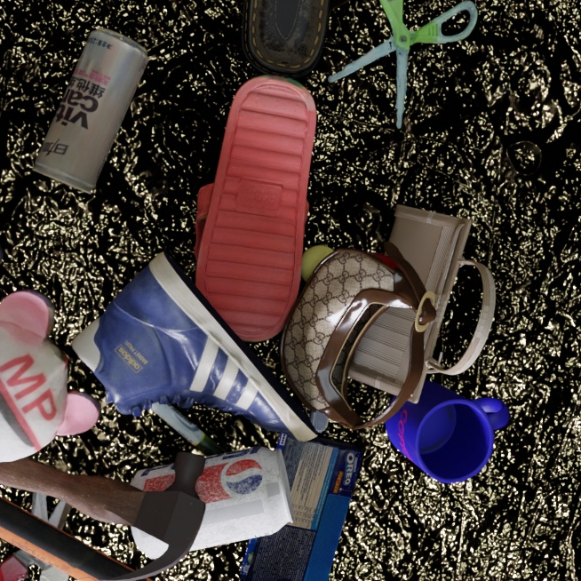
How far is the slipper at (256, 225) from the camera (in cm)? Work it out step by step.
Opposite edges: (273, 76), (246, 341)
Real size across the line of sight ≈ 24.4 cm
Apparent size = √((273 - 246)² + (341 - 76)²) = 266 px
Focal length ≈ 820 px
Distance from the camera = focal length · real size / apparent size = 820 · 24.4 / 266 = 75.2 cm
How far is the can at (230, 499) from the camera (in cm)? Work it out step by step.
Opposite edges: (131, 531), (289, 500)
Real size across the line of sight ≈ 14.5 cm
Apparent size = √((289 - 131)² + (531 - 500)²) = 161 px
Distance from the camera = focal length · real size / apparent size = 820 · 14.5 / 161 = 73.9 cm
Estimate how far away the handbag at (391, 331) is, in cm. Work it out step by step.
Opposite edges: (447, 215), (394, 394)
Real size across the line of sight ≈ 16.6 cm
Apparent size = √((447 - 394)² + (394 - 215)²) = 187 px
Distance from the camera = focal length · real size / apparent size = 820 · 16.6 / 187 = 72.8 cm
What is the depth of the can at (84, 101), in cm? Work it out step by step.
Opposite edges: (122, 35), (61, 183)
Real size across the line of sight ≈ 13.9 cm
Apparent size = √((122 - 61)² + (183 - 35)²) = 160 px
Distance from the camera = focal length · real size / apparent size = 820 · 13.9 / 160 = 71.2 cm
